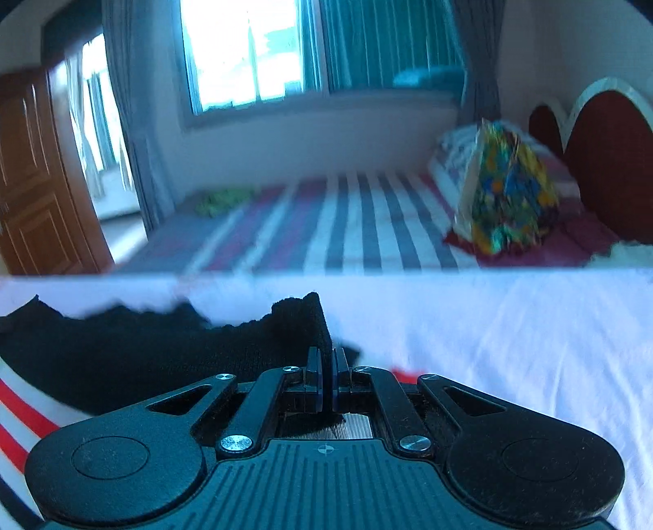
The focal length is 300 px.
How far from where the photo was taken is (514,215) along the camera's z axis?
88.5cm

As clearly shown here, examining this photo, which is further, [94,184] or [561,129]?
[94,184]

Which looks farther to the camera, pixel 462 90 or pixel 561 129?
pixel 462 90

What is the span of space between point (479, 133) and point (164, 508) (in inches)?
51.48

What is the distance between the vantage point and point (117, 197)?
292.1 centimetres

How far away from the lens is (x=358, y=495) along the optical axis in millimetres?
42

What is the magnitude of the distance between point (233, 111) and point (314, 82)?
1.504 ft

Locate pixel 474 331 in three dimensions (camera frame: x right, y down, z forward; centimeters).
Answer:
(11.0, 3.8, 20.5)

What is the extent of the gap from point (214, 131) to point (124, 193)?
2.343 metres

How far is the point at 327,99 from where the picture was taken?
135.8 cm

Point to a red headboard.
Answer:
(612, 163)

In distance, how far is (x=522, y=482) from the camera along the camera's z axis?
1.48 inches

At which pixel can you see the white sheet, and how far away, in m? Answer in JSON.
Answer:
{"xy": [510, 347], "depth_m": 0.187}

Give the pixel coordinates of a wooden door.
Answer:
[37,184]

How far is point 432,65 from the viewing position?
132.7 cm

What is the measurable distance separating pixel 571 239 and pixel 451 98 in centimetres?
98.7

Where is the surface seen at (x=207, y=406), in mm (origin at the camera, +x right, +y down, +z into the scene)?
(-30, 31, 67)

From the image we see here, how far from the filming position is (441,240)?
871 mm

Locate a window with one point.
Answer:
(245, 53)

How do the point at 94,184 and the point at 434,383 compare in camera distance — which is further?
the point at 94,184

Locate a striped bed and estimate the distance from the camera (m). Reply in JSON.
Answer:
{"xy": [359, 228], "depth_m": 0.977}

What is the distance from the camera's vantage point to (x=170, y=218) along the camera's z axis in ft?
4.150
